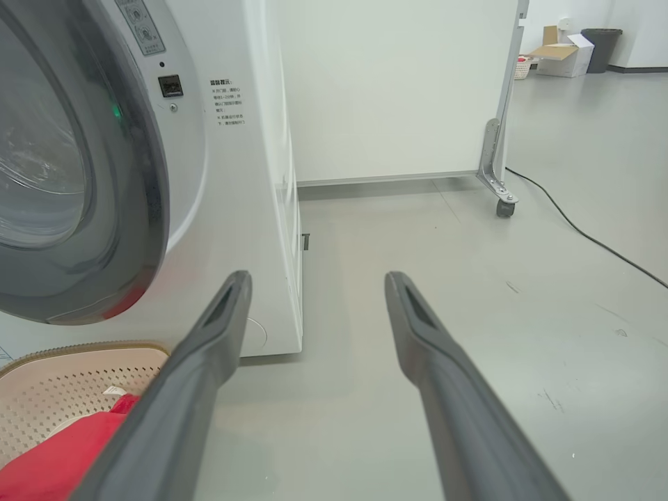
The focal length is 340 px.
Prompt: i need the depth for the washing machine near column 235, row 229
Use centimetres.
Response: Approximately 41.3 centimetres.

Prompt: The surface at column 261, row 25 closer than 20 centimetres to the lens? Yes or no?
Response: No.

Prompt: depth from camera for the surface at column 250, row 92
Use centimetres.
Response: Approximately 32.6 centimetres.

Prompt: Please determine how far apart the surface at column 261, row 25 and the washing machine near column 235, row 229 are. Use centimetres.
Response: Approximately 22.1 centimetres.

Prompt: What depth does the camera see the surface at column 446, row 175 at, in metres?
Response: Approximately 1.050 metres.

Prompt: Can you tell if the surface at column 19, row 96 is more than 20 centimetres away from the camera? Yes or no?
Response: Yes.

